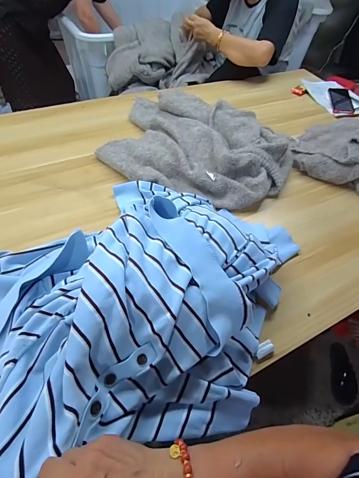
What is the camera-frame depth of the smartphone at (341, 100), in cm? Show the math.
Opposite edges: (342, 88), (342, 115)
Real size across the view ≈ 10.8 cm
Apparent size = 115 - 88 = 27 px
Focal length ≈ 270 px
Depth = focal length × real size / apparent size = 270 × 10.8 / 27 = 108.0 cm
